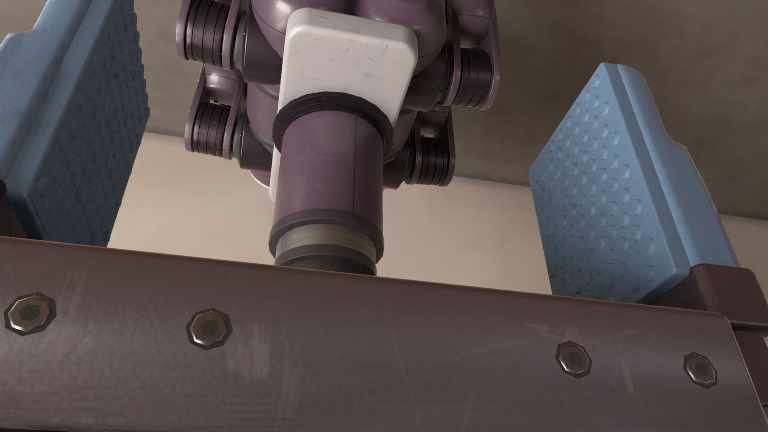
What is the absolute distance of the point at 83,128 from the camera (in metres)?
0.090

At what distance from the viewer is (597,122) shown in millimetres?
120

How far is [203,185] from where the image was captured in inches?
68.58

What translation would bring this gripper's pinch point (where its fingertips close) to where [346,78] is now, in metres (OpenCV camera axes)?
(-0.050, -0.171, 0.702)

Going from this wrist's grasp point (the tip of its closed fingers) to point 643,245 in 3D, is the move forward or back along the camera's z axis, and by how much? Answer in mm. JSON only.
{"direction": "back", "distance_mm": 29}

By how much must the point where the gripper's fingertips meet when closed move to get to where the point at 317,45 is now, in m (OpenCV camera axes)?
(-0.087, -0.204, 0.652)

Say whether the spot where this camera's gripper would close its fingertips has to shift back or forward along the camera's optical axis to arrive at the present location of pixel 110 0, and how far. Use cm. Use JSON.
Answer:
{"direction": "back", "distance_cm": 3.0}

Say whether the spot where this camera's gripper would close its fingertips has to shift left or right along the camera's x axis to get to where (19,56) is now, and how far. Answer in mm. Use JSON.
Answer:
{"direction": "left", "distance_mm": 51}

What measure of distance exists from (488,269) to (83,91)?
177.1 centimetres

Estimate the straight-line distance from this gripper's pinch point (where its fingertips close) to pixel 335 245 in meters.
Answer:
0.614

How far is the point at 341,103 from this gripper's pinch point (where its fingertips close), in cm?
74.6

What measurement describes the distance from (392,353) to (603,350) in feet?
0.090

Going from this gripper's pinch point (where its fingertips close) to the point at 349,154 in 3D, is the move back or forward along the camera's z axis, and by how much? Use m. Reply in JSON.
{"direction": "forward", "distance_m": 0.687}

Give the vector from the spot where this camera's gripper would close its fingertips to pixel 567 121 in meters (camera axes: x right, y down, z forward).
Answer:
(0.047, 0.007, 0.004)

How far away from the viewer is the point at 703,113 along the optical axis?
174.0cm

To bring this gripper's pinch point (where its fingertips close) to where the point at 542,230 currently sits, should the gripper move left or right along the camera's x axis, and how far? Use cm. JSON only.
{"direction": "right", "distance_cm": 4.3}

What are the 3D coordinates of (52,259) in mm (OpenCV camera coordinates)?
(-36, 5, 62)

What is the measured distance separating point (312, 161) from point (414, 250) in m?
1.019

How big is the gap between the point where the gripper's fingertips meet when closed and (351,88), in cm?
73.7

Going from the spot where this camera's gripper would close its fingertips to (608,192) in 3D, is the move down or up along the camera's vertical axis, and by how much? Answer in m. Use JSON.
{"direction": "down", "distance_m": 0.024}
